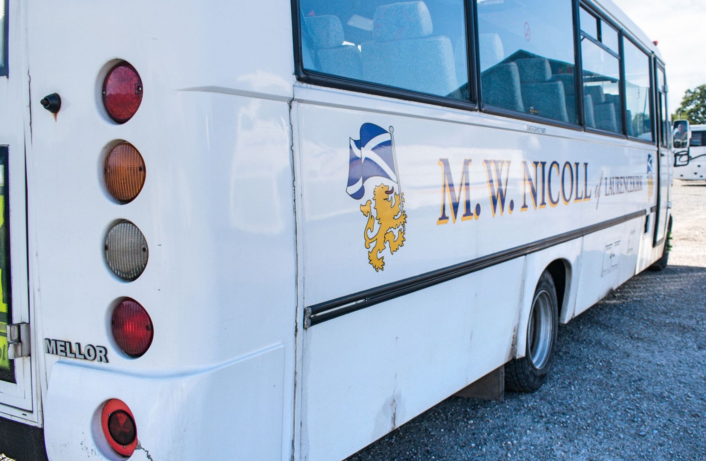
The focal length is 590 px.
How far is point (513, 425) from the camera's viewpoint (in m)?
3.48

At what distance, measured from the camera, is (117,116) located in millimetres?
1661

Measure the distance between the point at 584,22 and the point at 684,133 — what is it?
469cm

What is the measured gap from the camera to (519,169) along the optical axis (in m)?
3.31

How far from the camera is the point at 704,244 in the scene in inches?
423

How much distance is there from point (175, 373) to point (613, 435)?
2.76 m

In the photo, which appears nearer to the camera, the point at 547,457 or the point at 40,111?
the point at 40,111

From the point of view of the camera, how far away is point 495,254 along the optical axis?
10.1 ft

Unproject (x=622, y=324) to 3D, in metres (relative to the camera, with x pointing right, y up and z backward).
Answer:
(2.62, -0.91, -5.61)

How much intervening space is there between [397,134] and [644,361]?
3.42 meters

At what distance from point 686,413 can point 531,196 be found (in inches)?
67.6

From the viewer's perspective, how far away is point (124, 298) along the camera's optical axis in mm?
1693

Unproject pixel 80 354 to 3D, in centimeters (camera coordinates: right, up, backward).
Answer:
(-80, -37, -176)

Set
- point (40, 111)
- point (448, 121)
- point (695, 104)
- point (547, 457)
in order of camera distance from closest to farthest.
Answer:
point (40, 111) → point (448, 121) → point (547, 457) → point (695, 104)

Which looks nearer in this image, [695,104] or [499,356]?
[499,356]

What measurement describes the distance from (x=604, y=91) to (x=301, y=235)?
12.9ft

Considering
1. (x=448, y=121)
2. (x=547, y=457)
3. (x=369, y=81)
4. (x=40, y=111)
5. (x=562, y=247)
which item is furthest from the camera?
(x=562, y=247)

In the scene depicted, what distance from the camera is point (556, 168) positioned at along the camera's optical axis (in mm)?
3803

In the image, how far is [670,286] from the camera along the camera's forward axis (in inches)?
287

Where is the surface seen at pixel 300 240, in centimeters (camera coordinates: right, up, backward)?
(-17, -3, -186)

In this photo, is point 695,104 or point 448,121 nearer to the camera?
point 448,121

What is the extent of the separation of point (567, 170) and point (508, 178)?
3.31 feet

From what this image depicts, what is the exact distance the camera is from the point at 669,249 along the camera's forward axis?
27.1 ft
